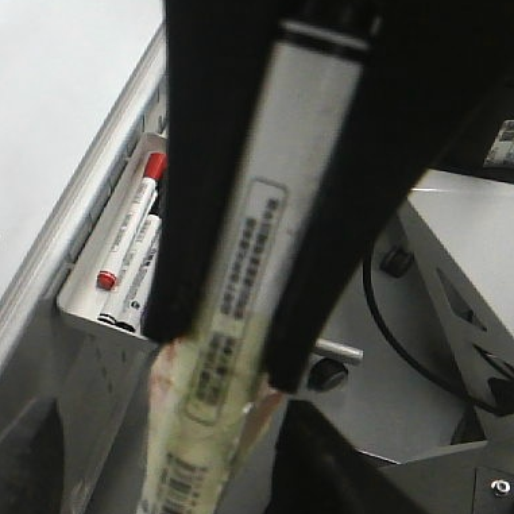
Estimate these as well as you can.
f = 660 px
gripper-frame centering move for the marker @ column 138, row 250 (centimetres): 2.1 to the left, 11.8 down
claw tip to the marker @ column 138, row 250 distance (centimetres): 44.0
